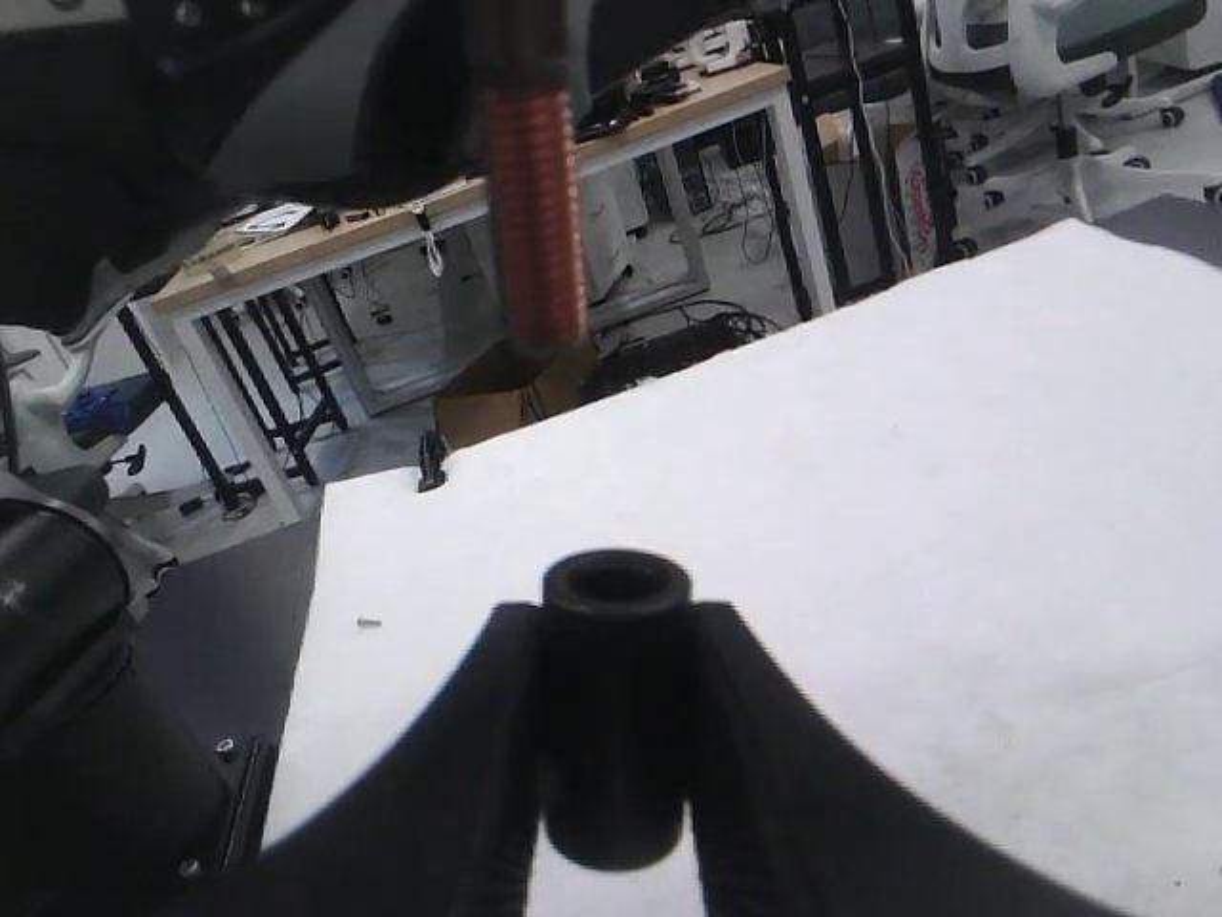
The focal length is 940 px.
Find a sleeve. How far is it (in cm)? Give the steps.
Pixel: (615, 713)
Edge pixels: (616, 549), (616, 870)
Span in pixels = 870 - 549 = 321 px
Actual span: about 3.6 cm
Distance from the camera = focal length * actual span / span in pixels = 940 * 3.6 / 321 = 10.5 cm
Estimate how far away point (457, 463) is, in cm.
69.6
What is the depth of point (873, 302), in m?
0.705
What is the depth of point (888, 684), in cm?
37.9
